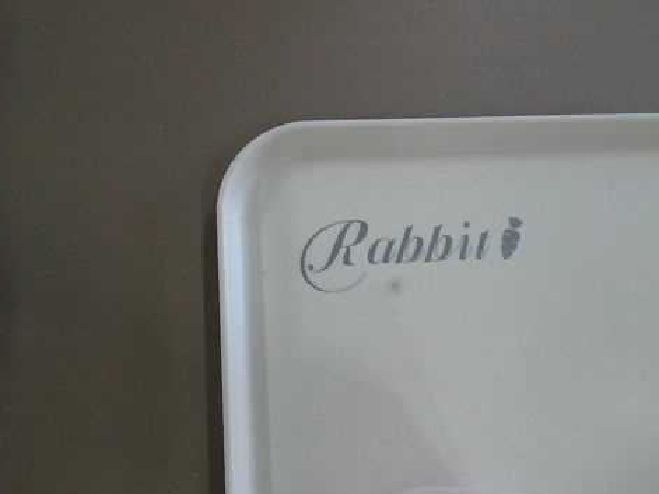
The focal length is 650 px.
From where this photo was taken, how far away is the spot at pixel <607, 483> in meters?

0.236 metres

Find the distance between the spot at pixel <325, 315> and the camera. [meters]

0.241 metres

Would you say the spot at pixel <149, 398> sits under 0.3 metres away from the camera?

yep

